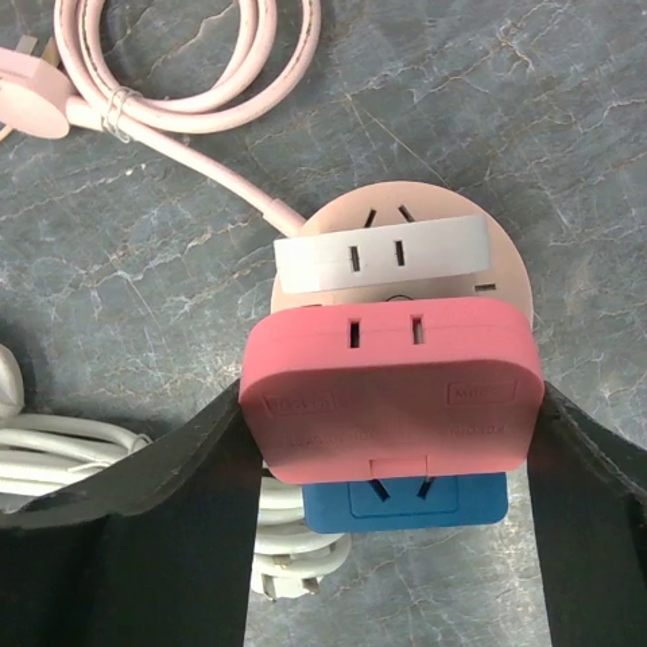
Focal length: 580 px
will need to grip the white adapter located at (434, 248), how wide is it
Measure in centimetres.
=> 1.5
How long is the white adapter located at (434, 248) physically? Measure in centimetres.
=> 5.8
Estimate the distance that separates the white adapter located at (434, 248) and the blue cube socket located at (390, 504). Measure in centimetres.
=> 7.3
